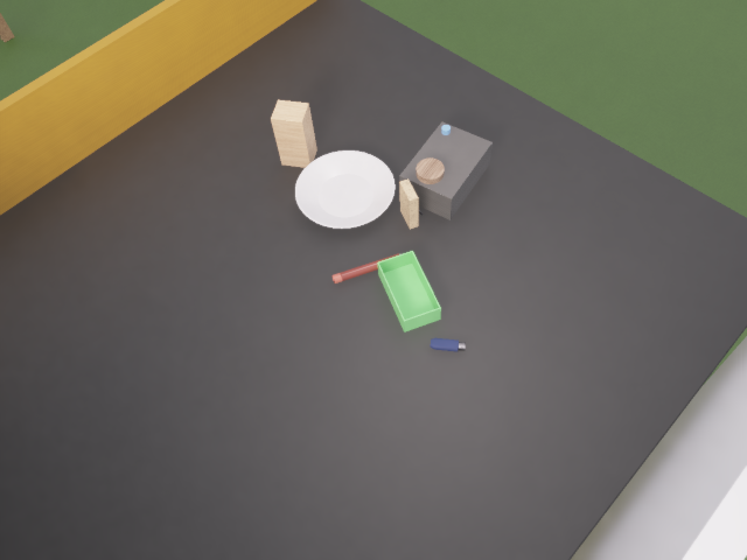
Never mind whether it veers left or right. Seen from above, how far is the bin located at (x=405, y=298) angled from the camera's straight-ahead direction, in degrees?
15
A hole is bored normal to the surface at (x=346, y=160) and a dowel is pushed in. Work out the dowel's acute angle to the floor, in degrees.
58
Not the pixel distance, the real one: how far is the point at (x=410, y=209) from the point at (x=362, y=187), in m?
0.125
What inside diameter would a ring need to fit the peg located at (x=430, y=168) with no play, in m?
0.044
